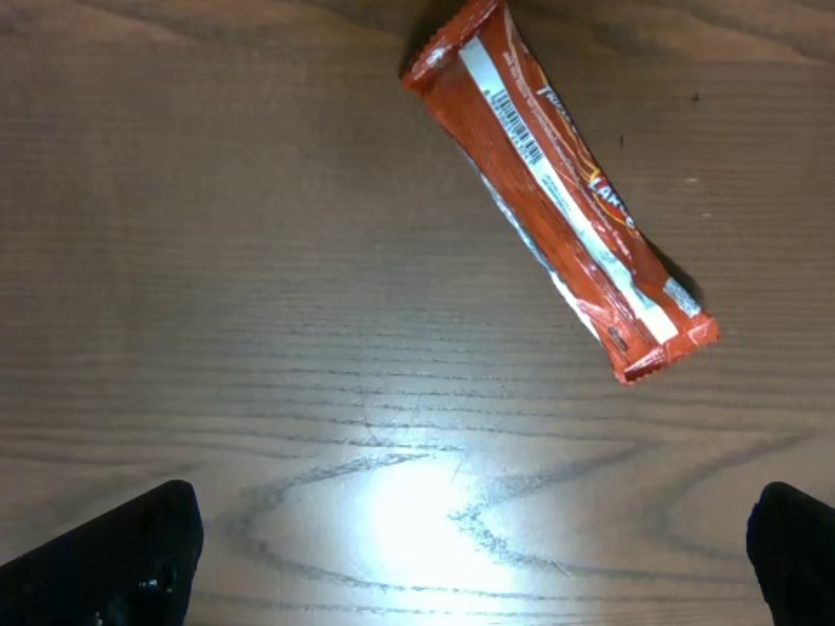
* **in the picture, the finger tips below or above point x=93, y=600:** above
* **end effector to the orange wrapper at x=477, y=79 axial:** 18 cm
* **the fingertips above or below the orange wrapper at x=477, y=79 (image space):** below
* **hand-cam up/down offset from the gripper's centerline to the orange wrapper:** 6 cm up
